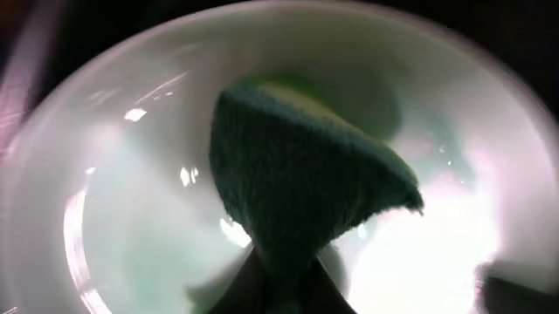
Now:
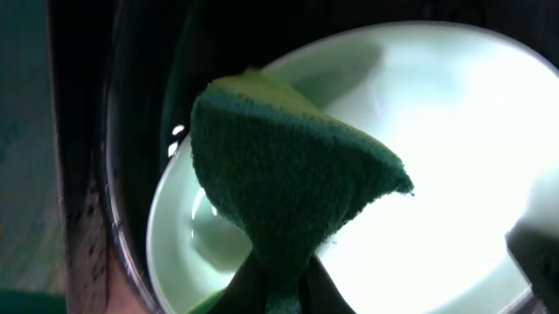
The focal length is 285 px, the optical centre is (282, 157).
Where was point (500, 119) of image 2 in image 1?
[435, 220]
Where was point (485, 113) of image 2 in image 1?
[415, 217]
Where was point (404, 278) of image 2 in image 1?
out of view
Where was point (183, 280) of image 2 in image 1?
out of view
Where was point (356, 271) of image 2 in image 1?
out of view
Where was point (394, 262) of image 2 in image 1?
out of view
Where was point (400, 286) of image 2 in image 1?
out of view
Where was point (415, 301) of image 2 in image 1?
out of view
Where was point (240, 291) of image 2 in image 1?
on the gripper
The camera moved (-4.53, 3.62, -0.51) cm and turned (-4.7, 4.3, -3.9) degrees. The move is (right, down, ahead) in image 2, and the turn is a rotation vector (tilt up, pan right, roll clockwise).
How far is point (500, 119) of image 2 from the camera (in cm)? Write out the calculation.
In image 1: (435, 220)
Lens distortion: small
Corrected for the turn = (435, 220) rotated by (4.7, -4.3, 3.9) degrees = (403, 203)
Disparity in x = 403 - 500 = -97 px
Pixels from centre = 403 - 282 = 121 px
Depth = (focal length * move right - pixels from centre * move ahead) / disparity = (285 * (-4.53) - 121 * (-0.51)) / (-97) = (-1291.05 - (-61.71)) / (-97) = -1229.34 / (-97) = 12.7 cm
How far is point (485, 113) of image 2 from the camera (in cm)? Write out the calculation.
In image 1: (415, 217)
Lens distortion: small
Corrected for the turn = (415, 217) rotated by (4.7, -4.3, 3.9) degrees = (385, 199)
Disparity in x = 385 - 485 = -100 px
Pixels from centre = 385 - 282 = 103 px
Depth = (focal length * move right - pixels from centre * move ahead) / disparity = (285 * (-4.53) - 103 * (-0.51)) / (-100) = (-1291.05 - (-52.53)) / (-100) = -1238.52 / (-100) = 12.4 cm
